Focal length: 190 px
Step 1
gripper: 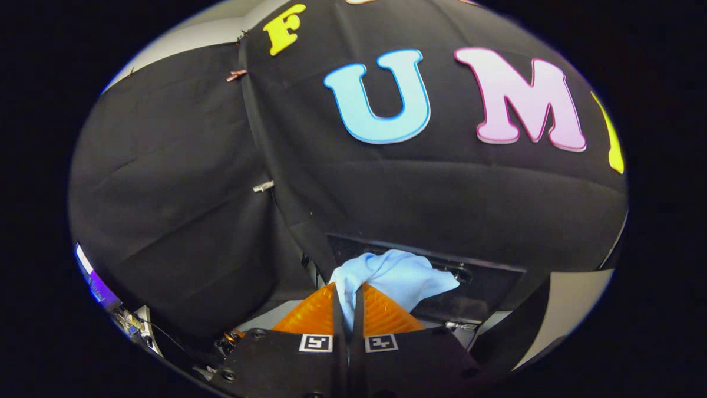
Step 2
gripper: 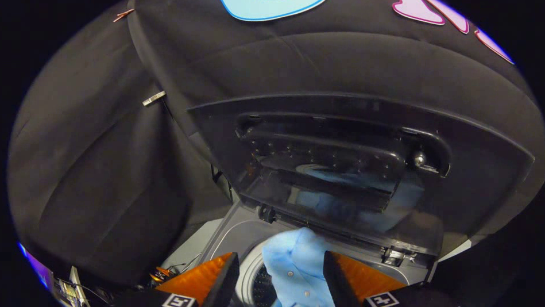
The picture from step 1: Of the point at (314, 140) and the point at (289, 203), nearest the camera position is the point at (314, 140).
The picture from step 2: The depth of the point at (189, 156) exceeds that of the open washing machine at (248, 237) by 665 mm.
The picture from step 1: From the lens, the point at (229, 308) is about 896 mm away.
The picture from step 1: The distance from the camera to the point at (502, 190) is 419 mm.
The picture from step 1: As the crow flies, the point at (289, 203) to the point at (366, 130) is 613 mm.
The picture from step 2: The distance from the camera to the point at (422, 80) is 284 mm.
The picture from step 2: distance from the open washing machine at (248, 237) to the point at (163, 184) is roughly 842 mm
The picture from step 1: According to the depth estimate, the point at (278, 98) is 687 mm from the camera.
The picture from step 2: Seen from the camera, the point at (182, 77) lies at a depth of 667 mm.
